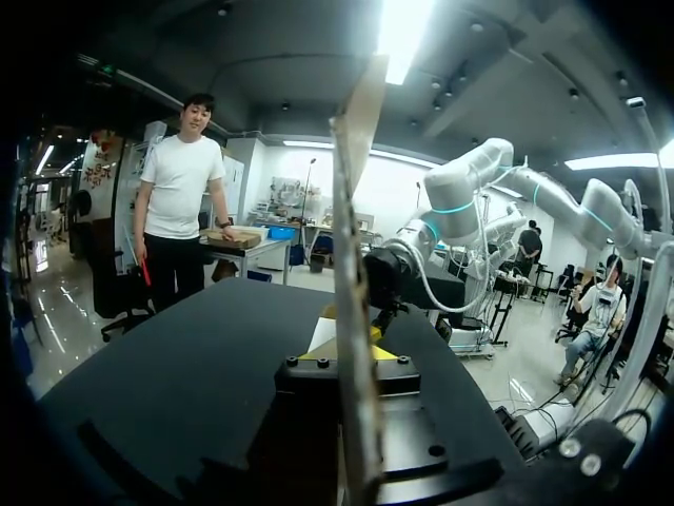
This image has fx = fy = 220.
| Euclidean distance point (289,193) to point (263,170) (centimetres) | 86 |
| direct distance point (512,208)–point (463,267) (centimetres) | 93 |
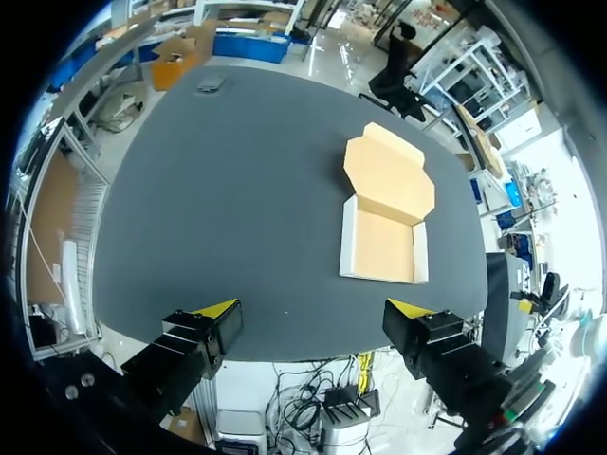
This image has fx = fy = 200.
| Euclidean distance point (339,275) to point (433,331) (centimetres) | 29 |
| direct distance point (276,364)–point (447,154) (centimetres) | 127 |
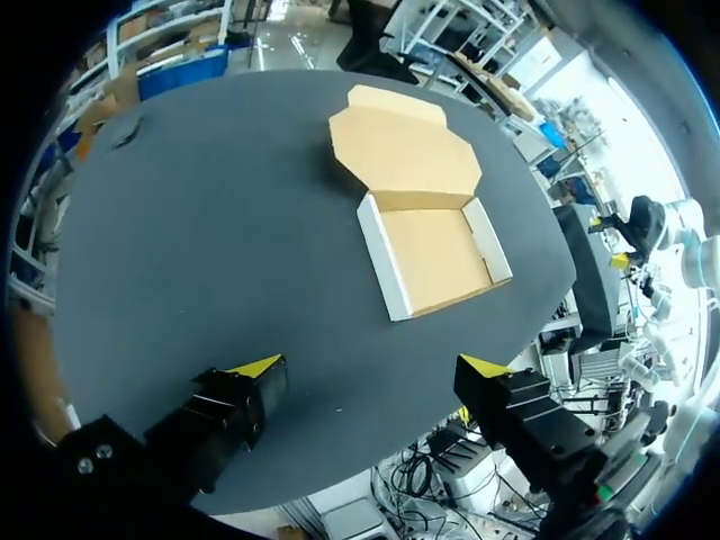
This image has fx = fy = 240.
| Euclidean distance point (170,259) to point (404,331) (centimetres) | 28 |
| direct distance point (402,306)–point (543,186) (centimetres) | 374 |
